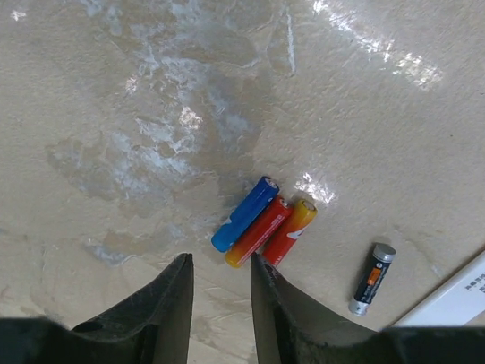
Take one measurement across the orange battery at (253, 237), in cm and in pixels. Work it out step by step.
Real size ≈ 4.3 cm
Endpoints: (230, 265), (285, 202)
Size in pixels = √((285 − 230)² + (265 − 202)²) = 84 px
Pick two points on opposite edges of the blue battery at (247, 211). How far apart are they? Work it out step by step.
Real size ≈ 4.4 cm
Endpoints: (216, 249), (272, 181)
Size in pixels = √((272 − 216)² + (249 − 181)²) = 88 px
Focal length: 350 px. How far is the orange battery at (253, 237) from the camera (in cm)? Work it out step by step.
Depth = focal length × real size ÷ size in pixels = 350 × 4.3 ÷ 84 = 17.9 cm
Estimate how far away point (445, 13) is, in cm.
12.5
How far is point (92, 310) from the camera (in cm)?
21.9
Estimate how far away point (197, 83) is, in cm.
14.5
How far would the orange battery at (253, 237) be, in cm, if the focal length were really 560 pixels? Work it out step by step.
Depth = focal length × real size ÷ size in pixels = 560 × 4.3 ÷ 84 = 28.7 cm
